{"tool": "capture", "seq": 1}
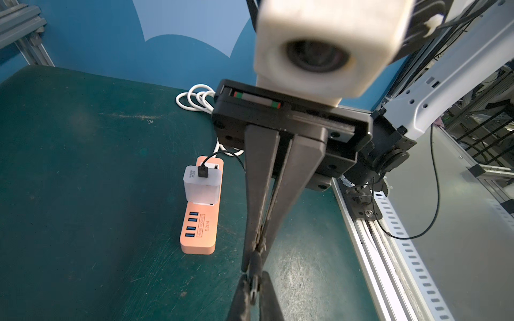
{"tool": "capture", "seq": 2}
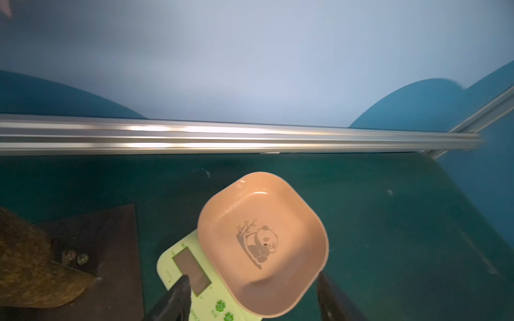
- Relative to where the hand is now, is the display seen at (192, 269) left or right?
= left
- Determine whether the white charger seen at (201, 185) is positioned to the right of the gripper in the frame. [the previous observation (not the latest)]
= No
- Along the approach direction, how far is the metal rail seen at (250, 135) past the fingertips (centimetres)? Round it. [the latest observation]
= 21
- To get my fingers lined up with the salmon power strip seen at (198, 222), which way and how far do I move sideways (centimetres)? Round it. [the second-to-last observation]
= 8 left
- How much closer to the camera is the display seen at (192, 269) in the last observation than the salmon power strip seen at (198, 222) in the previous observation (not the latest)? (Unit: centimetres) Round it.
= 4
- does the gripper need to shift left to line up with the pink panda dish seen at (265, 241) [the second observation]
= No
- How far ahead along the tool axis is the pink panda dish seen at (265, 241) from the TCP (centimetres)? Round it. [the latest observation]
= 11
